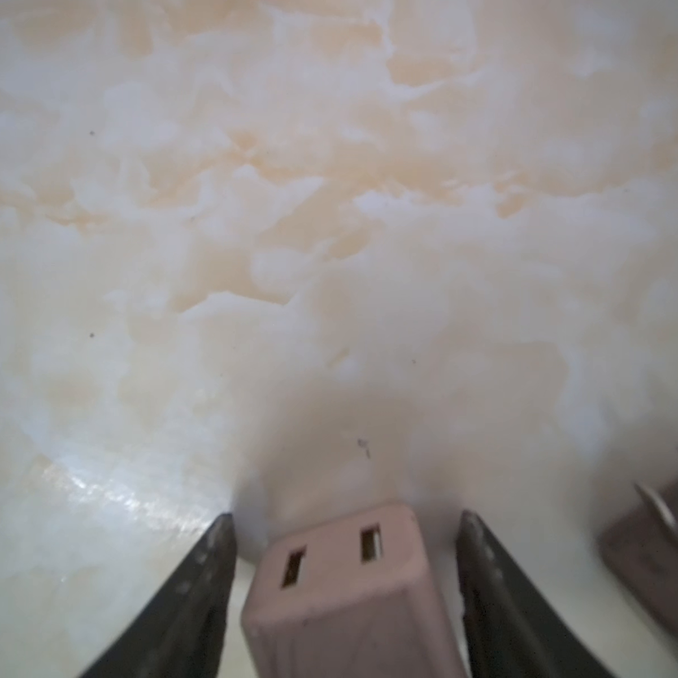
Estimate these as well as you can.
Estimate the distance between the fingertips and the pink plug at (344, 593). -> Around 2.8 centimeters, I'd say.
